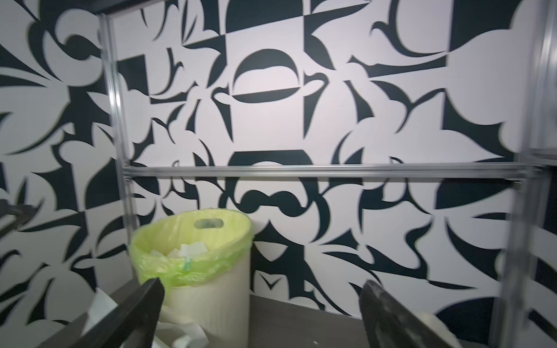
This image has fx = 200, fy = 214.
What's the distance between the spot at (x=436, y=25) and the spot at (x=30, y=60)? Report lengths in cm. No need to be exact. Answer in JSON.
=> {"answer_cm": 103}
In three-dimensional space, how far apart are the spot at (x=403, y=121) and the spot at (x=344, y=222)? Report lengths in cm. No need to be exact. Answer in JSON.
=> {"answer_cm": 29}
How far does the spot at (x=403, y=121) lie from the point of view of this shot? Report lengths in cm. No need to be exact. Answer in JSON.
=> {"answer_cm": 51}
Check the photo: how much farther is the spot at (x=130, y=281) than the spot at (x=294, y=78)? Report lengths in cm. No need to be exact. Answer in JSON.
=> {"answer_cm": 21}
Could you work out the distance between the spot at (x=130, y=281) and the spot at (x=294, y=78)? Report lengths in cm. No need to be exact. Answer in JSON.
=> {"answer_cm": 95}
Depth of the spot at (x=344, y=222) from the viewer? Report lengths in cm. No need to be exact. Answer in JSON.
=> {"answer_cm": 60}
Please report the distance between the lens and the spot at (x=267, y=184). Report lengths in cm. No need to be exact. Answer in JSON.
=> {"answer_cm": 66}
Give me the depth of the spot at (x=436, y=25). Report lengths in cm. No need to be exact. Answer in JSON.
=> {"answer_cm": 47}
